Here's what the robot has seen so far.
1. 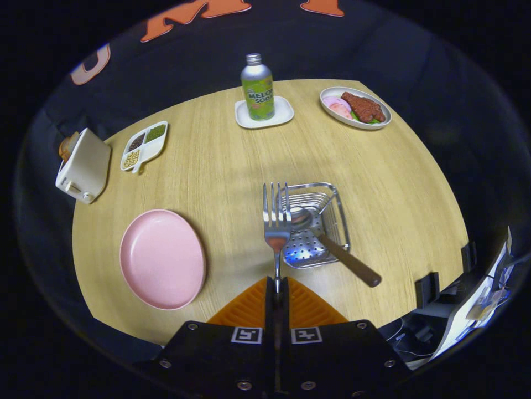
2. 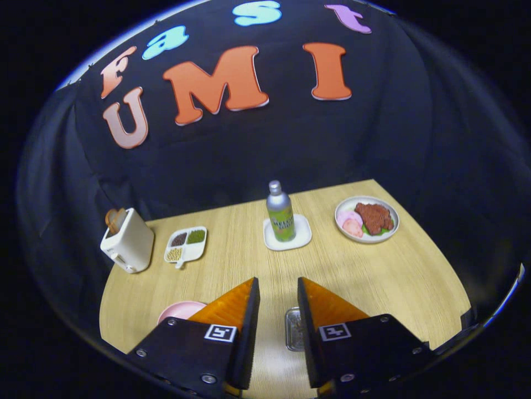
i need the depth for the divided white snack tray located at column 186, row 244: 56.4 centimeters.
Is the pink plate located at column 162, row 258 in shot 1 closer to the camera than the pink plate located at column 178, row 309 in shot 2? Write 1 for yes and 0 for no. 1
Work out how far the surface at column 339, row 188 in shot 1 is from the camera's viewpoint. 30.9 centimeters.
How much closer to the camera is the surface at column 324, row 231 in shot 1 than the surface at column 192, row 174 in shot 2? 46.9 centimeters.
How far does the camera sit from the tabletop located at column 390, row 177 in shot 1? 30.5 centimeters.
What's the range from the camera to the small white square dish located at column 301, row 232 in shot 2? 52.1 centimeters.
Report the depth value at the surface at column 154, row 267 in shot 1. 27.9 centimeters.
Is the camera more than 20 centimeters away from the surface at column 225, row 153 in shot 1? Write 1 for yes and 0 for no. 1
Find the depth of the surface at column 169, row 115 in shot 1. 49.1 centimeters.
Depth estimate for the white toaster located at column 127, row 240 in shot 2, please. 44.2 centimeters.
